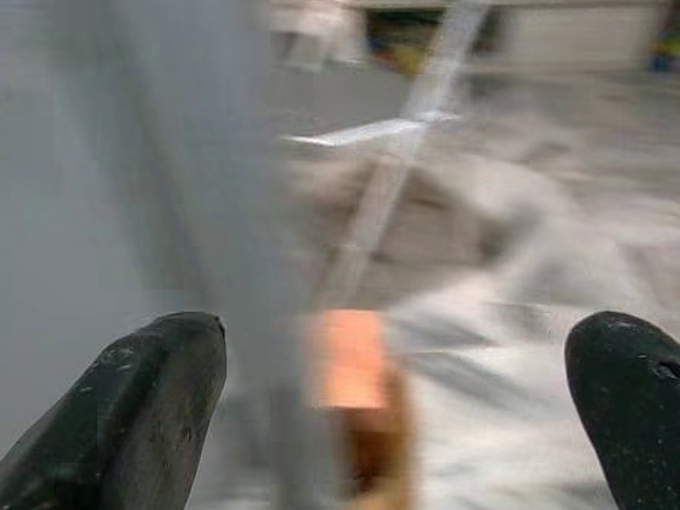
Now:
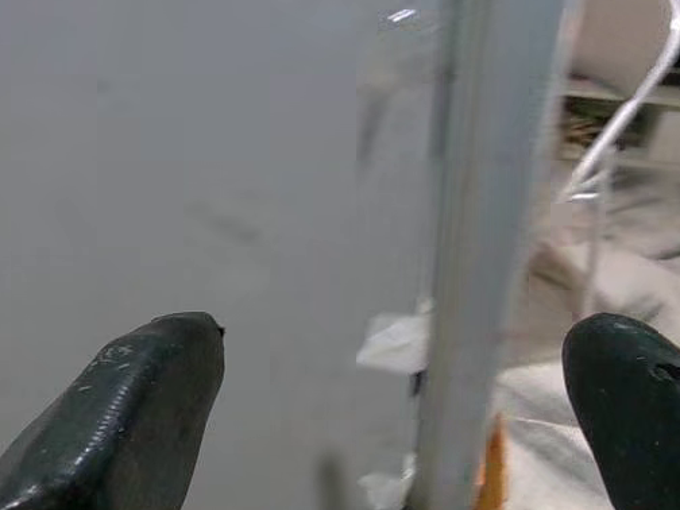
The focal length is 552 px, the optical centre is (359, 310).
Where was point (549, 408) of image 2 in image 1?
[446, 334]
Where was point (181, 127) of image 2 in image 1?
out of view
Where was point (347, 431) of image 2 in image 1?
hidden
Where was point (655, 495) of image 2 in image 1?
on the gripper
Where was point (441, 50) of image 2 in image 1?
[54, 13]
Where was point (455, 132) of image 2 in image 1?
[127, 118]
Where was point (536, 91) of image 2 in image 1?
[207, 49]
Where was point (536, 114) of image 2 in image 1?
[220, 78]
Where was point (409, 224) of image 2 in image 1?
[122, 238]
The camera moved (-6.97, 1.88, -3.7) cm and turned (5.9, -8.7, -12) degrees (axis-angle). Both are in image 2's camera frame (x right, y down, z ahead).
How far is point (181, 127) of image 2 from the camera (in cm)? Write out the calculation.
Same point in image 1: out of view, so can't triangulate
Estimated depth ≈ 22.7 cm
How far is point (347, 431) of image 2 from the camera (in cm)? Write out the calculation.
Same point in image 1: hidden, so can't triangulate
Estimated depth ≈ 32.9 cm
